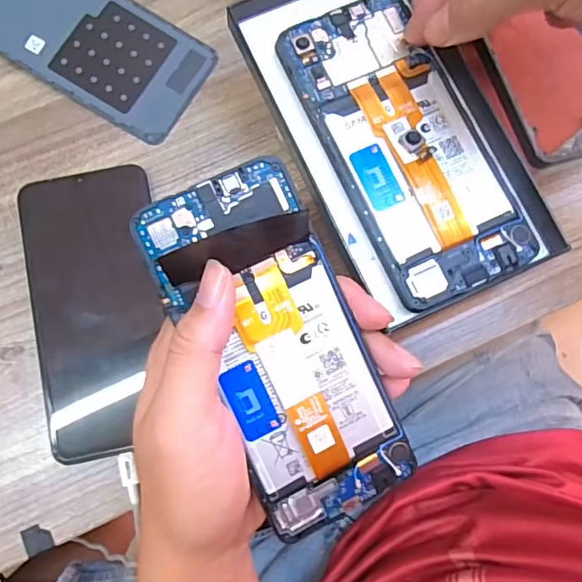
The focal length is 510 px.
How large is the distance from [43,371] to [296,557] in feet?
0.904

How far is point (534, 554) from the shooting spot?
30.8 centimetres

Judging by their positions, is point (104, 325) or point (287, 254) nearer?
point (287, 254)

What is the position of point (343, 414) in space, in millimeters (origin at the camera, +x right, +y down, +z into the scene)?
(24, 56, 234)

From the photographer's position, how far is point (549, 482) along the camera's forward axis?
399 millimetres

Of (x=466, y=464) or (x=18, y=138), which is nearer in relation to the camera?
(x=18, y=138)

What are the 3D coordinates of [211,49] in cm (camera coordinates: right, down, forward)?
(-5.1, -15.3, 31.9)

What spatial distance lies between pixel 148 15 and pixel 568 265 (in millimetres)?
301

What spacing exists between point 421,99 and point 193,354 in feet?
0.585

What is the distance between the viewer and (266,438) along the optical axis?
0.743ft

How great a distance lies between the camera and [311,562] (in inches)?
16.50

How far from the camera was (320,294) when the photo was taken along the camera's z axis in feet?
0.755

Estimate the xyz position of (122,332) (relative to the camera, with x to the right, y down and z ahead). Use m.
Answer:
(-0.095, 0.023, 0.280)

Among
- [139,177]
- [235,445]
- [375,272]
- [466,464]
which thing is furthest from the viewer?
[466,464]

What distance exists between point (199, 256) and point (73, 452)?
0.148 m

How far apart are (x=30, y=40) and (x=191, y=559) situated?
0.308m

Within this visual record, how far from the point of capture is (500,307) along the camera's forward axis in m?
0.306

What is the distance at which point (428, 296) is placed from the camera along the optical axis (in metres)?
0.251

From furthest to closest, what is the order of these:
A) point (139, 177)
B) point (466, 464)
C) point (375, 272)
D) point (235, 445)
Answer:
point (466, 464) → point (139, 177) → point (375, 272) → point (235, 445)

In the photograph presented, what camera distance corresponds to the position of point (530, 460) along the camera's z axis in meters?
0.416

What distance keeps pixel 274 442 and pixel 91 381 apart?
0.112m

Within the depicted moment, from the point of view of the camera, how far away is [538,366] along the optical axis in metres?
0.459

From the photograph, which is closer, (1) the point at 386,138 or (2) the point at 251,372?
(2) the point at 251,372
